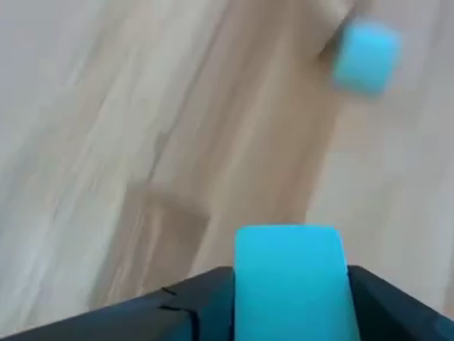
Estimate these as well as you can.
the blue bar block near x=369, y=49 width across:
3.2cm
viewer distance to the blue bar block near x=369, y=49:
20.3cm
